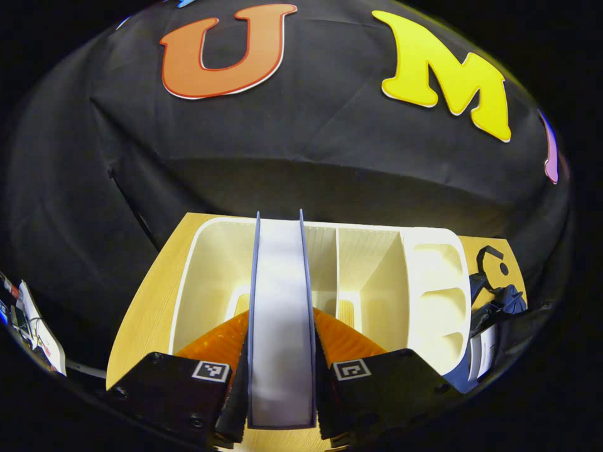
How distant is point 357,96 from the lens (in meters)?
0.26

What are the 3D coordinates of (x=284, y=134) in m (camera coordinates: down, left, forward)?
(-0.191, 0.027, 0.329)

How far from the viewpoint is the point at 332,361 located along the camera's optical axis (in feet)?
0.23

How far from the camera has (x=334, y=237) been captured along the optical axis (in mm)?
225

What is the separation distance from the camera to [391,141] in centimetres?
31.3

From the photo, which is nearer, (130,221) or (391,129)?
(391,129)

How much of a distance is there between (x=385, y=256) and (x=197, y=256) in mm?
245

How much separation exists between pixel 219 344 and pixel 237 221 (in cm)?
16.3

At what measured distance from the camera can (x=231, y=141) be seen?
0.34 meters

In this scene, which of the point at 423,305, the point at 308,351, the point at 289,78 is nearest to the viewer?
the point at 308,351

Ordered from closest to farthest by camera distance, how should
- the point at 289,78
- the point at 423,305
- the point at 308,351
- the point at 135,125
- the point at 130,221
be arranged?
the point at 308,351 < the point at 423,305 < the point at 289,78 < the point at 135,125 < the point at 130,221

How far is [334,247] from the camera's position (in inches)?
8.97

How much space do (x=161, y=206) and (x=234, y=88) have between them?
45.5cm

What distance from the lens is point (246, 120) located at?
1.013ft

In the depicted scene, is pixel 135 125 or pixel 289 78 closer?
pixel 289 78

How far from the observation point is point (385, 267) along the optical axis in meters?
0.26

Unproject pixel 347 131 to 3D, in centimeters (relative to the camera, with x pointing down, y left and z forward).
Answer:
(-19.2, -8.5, 31.4)

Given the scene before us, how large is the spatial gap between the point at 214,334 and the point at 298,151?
13.82 inches

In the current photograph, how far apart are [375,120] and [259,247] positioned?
0.32 meters

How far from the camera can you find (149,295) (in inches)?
11.49

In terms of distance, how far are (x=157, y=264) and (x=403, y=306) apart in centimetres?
47.2

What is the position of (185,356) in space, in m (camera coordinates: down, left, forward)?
(0.071, 0.053, 0.063)

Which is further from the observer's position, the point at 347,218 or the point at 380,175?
the point at 347,218
